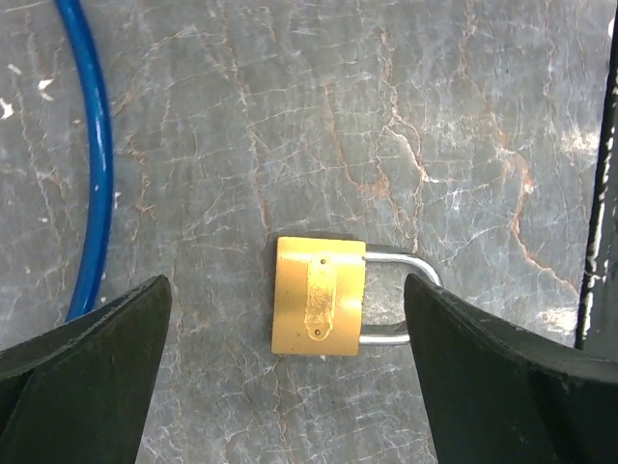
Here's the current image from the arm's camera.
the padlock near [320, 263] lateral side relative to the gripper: Right
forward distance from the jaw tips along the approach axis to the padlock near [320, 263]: 53 millimeters
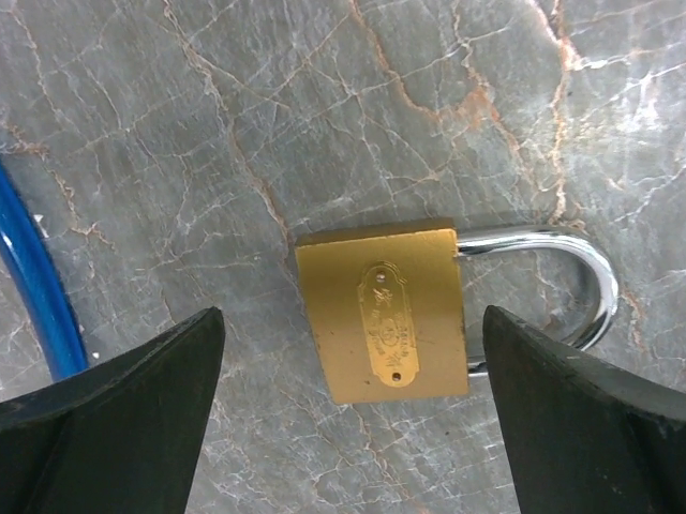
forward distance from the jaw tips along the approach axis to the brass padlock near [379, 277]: 6 millimeters
